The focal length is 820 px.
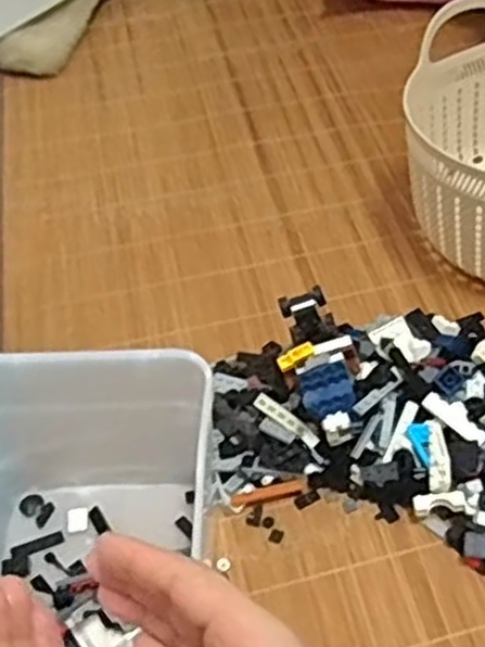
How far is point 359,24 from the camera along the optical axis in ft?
3.182

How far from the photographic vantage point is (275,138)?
2.711 feet

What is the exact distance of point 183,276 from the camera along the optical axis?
69.8 cm

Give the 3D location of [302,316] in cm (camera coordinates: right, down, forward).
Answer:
(4.0, -0.4, 54.1)

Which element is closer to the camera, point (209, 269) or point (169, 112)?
point (209, 269)

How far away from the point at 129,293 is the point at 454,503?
0.326 metres

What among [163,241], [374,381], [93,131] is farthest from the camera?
[93,131]

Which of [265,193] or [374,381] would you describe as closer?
[374,381]

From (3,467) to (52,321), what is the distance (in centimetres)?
17.2

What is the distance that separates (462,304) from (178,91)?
0.430 m

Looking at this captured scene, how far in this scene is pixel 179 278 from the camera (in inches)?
27.45

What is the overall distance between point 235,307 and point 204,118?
0.277 metres

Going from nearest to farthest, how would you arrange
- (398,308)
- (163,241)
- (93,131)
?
(398,308) → (163,241) → (93,131)

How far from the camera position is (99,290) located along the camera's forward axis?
2.292 ft

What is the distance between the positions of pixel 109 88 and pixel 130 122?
0.077 meters

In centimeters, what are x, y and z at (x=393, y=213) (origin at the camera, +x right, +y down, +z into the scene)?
(13.5, -9.8, 72.3)

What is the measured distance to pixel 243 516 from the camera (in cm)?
52.6

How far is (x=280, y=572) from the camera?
0.496 meters

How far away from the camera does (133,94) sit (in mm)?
913

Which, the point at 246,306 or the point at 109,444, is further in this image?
the point at 246,306

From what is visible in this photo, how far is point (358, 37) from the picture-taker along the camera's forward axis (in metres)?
0.951

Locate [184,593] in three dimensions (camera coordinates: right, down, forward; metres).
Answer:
(-0.020, 0.098, 0.298)

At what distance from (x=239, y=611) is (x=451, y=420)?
284mm
